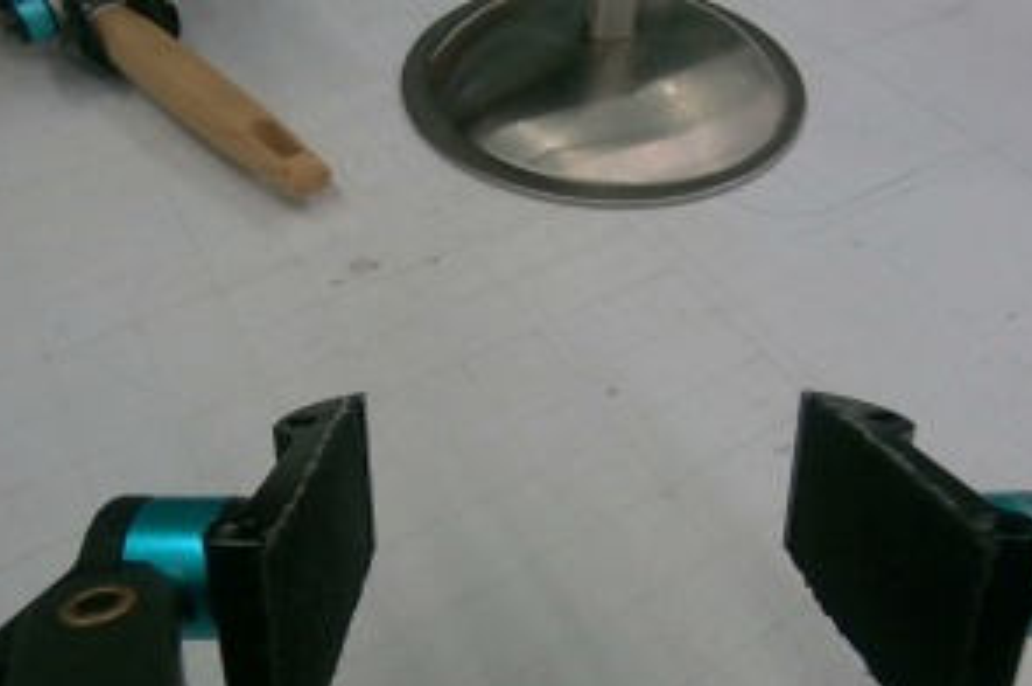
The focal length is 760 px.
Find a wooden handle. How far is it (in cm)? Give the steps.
Position in the image: (180, 82)
Edge pixels: (189, 128), (227, 78)
Apparent span = sqrt((227 - 189)^2 + (128 - 78)^2) = 63 px
Real span: about 2.1 cm
Depth = focal length * real span / apparent span = 760 * 2.1 / 63 = 25.3 cm
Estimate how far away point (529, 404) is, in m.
0.19
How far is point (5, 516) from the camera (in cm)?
17.6
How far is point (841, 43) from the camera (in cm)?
29.9
